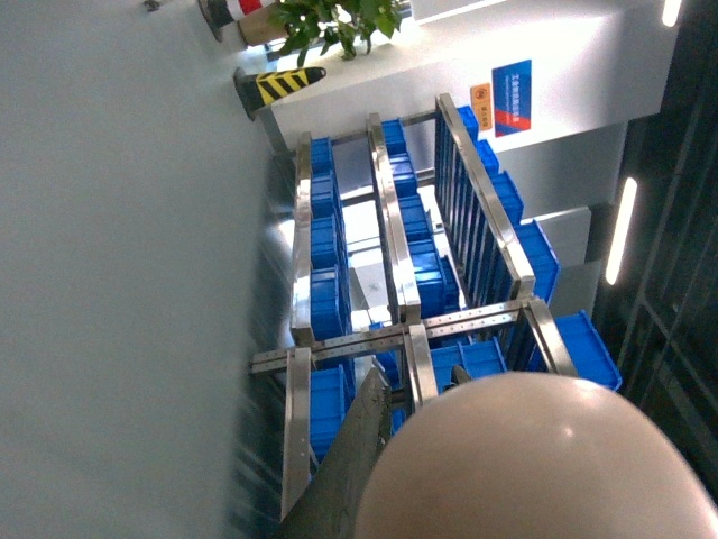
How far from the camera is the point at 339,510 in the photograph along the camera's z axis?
0.261ft

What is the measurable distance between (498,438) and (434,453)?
0.037ft

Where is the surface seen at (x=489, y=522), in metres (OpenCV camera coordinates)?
(0.018, 0.037, 0.069)

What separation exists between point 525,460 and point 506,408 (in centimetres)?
1.1

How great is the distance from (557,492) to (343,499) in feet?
0.12

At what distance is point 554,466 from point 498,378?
2.1cm

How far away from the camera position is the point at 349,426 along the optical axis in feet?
0.32

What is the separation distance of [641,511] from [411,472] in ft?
0.12

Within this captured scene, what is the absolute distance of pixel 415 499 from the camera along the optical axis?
0.08m

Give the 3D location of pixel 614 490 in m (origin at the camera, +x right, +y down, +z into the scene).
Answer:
(0.037, 0.032, 0.068)

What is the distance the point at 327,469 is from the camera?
0.09 metres

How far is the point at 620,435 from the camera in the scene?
7.4 centimetres

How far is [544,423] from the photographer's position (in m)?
0.08

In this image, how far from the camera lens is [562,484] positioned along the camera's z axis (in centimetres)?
6.9

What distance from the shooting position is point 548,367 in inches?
66.06

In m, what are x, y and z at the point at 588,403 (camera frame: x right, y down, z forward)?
(0.039, 0.022, 0.081)

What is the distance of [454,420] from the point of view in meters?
0.08
